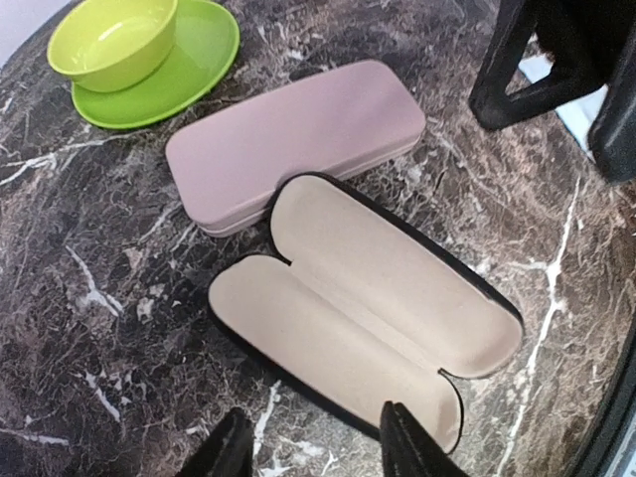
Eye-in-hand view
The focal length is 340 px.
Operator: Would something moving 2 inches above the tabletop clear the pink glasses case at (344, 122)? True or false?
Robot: True.
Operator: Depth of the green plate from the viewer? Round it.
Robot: Roughly 10 inches.
